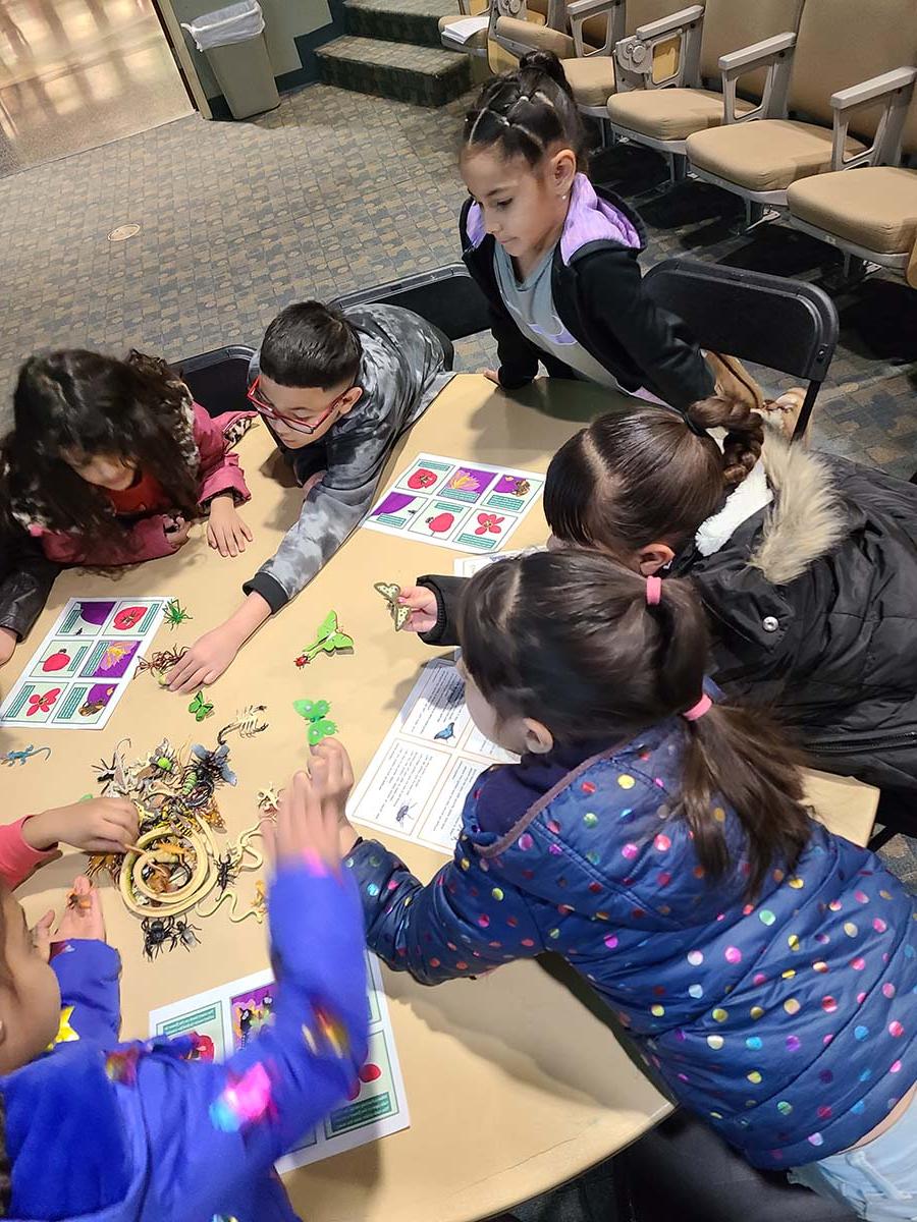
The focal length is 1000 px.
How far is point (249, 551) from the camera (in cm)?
153.6
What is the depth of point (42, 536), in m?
1.55
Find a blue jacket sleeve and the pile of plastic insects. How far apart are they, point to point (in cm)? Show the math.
Blue jacket sleeve: pixel (440, 915), depth: about 96.8 cm
Pile of plastic insects: pixel (181, 837), depth: about 117.9 cm
Gap across the image: about 31.0 cm
Depth gap = 117.9 - 96.8 = 21.1 cm
Straight-line distance = sqrt(gap across the image^2 + depth gap^2) = sqrt(31.0^2 + 21.1^2) = 37.5 cm
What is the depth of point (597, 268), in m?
1.48
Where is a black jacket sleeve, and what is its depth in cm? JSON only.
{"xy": [641, 329], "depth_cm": 147.0}
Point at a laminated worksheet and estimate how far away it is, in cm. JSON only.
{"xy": [245, 1022], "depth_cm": 101.8}
